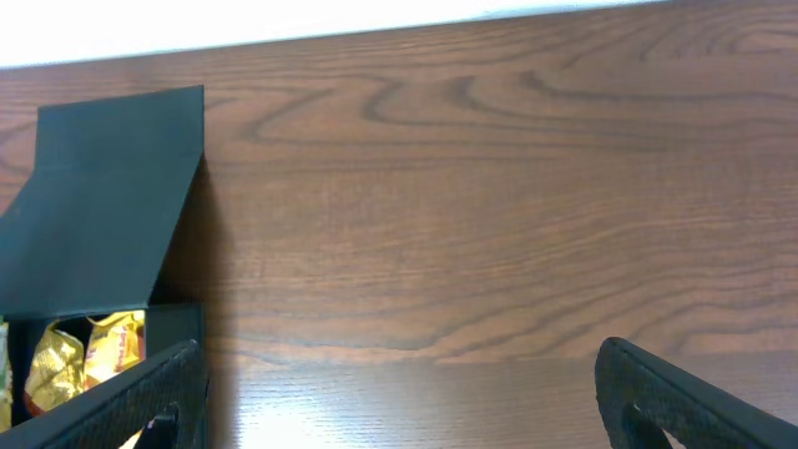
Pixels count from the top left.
How far is the lid beyond where the jaws currently end, along the gripper axis? Tell me briefly.
=> 11.3 inches in the pointing direction.
For alignment with the lid, would you move the gripper left or right? Tell me briefly.
=> Pretty sure it's left.
